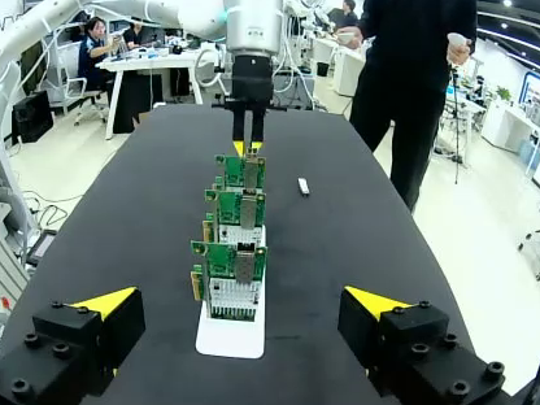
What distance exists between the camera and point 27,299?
27.4cm

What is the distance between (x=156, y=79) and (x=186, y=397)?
8.900ft

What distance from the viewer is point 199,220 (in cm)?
45.7

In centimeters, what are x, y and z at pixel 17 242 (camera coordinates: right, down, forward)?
(-144.3, 24.3, 106.7)

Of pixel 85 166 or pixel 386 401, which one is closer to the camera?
pixel 386 401

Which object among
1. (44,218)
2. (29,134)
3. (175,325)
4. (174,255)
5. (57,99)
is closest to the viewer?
(175,325)

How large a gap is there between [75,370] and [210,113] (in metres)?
0.872

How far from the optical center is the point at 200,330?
0.300 meters

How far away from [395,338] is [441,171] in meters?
2.841

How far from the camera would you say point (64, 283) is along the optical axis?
1.033ft

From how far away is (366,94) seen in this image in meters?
1.092

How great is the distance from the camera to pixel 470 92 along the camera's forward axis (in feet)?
7.281

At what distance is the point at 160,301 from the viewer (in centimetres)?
32.7

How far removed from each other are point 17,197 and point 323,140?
5.275 feet

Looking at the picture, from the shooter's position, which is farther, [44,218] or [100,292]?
[44,218]

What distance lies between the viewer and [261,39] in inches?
15.09

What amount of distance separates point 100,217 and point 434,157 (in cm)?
305.4

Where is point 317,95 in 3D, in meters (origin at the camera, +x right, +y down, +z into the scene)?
(0.712, -1.564, 3.782)

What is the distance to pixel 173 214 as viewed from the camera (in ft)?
1.519

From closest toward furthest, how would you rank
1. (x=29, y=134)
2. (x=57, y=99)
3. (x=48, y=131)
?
(x=29, y=134) → (x=48, y=131) → (x=57, y=99)

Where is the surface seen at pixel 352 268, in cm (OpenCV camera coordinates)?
(12.7, 10.0, 40.0)

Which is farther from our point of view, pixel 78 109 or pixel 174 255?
pixel 78 109

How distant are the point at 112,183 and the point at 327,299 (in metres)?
0.479
